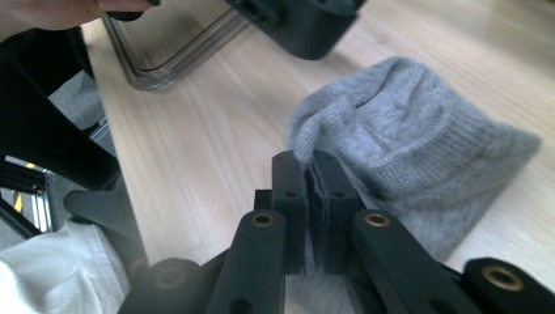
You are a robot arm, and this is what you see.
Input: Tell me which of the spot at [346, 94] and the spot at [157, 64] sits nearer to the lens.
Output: the spot at [346, 94]
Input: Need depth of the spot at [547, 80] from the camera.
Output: 10.1cm
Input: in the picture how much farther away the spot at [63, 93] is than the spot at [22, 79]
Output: 126.3cm
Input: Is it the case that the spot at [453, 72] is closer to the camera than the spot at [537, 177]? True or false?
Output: false
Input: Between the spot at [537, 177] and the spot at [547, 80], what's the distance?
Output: 3.7cm
